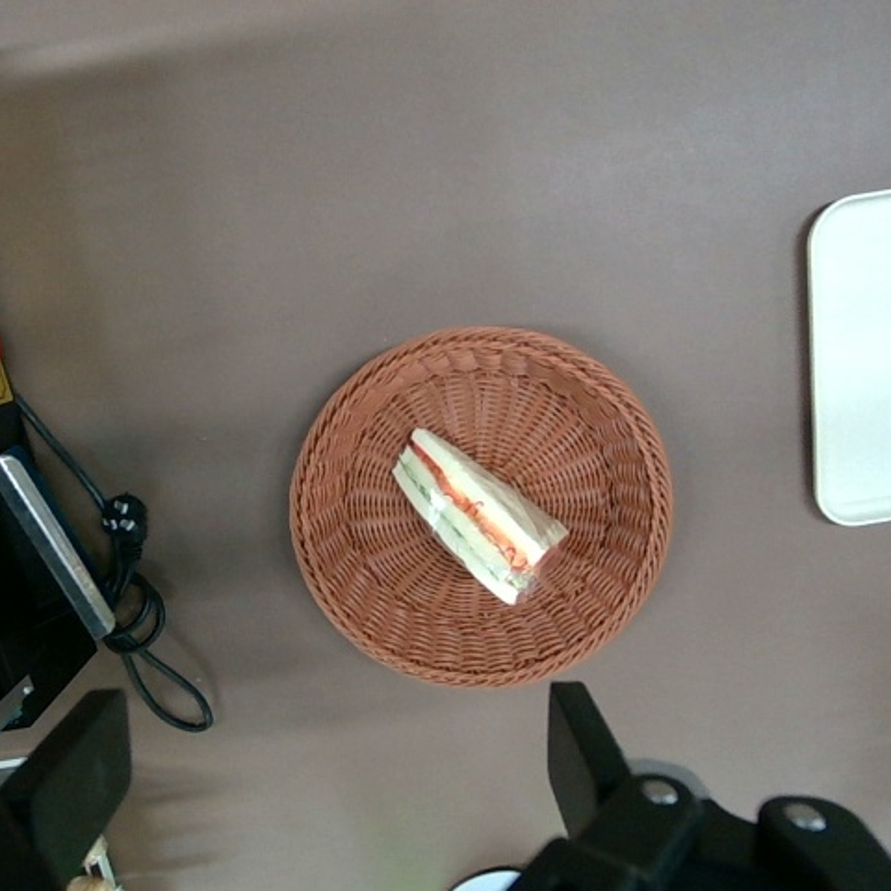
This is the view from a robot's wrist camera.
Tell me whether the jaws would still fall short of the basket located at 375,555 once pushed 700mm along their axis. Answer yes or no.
No.

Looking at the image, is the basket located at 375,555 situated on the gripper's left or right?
Left, I think.

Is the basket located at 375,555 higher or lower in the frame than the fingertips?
In the frame, the basket located at 375,555 appears higher than the fingertips.

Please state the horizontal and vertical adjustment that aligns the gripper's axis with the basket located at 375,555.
Go 35mm to the left and 106mm down.

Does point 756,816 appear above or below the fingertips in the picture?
Point 756,816 appears below the fingertips in the picture.

